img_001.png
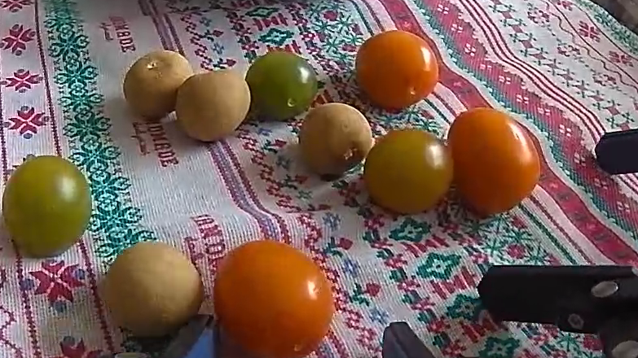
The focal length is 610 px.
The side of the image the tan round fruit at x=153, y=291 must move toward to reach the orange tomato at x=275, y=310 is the right.
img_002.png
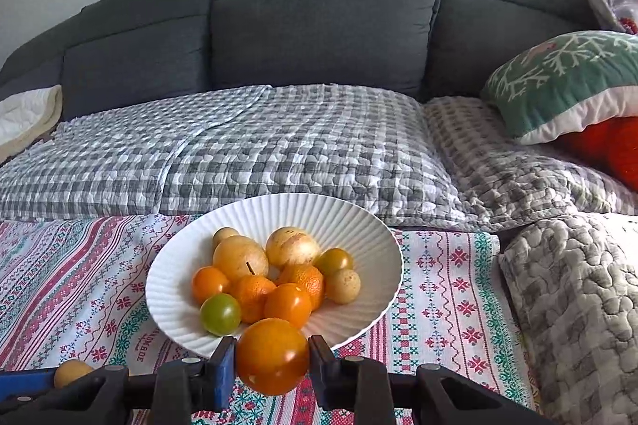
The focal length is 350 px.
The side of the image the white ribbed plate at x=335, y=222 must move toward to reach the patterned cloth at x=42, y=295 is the left.
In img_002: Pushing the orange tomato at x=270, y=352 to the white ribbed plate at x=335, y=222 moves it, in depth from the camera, farther
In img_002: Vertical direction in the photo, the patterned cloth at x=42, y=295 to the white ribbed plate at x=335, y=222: up.
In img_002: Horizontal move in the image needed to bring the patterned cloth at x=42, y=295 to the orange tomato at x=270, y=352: right.
